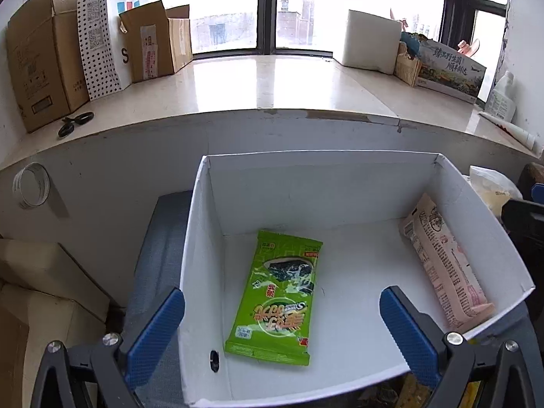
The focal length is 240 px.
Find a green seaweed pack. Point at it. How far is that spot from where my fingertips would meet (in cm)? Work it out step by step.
Where the fingertips would meet: pixel (283, 281), depth ≈ 13.1 cm
Green seaweed pack: pixel (272, 322), depth ≈ 21.1 cm
Forward = object depth − fingertip depth = 21.1 − 13.1 = 8.0 cm
Right of the fingertips ≈ -1.1 cm
Down from the fingertips ≈ 6.3 cm
Distance = √(forward² + right² + down²) = √(8.0² + (-1.1)² + 6.3²) = 10.2 cm
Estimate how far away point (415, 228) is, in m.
0.28
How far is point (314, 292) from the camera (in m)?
0.25
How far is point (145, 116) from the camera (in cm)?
27.5
